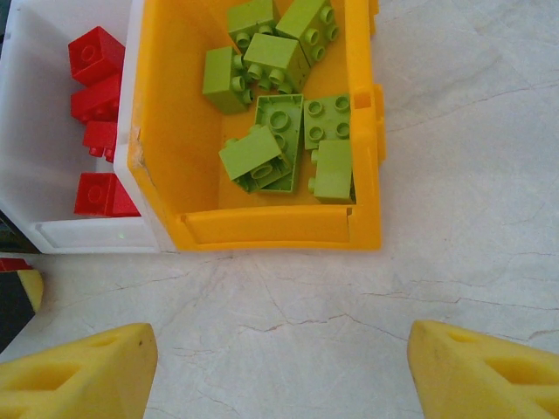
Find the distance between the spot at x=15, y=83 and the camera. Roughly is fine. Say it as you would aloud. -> Twenty-three centimetres.
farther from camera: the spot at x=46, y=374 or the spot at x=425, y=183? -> The spot at x=425, y=183.
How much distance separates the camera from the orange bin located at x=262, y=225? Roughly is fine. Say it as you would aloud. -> Eighteen centimetres.
